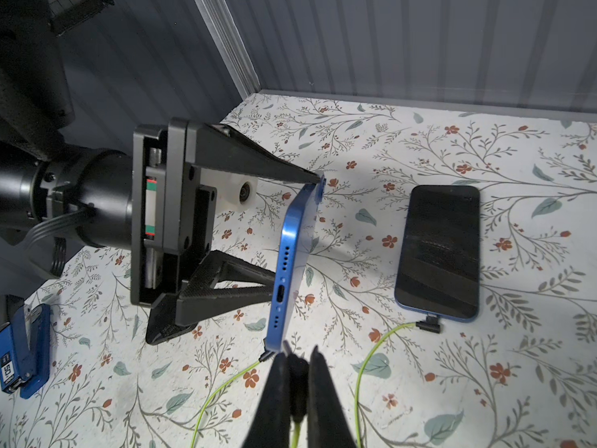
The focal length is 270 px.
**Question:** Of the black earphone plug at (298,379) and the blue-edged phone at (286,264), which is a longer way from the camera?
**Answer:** the blue-edged phone

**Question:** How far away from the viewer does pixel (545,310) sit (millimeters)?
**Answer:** 223 millimeters

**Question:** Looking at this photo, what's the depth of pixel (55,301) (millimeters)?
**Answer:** 456 millimeters

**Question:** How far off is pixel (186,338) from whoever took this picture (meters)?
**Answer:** 0.328 meters

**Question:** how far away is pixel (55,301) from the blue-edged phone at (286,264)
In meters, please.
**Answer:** 0.532 meters

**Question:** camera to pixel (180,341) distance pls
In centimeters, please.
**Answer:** 32.7 centimeters

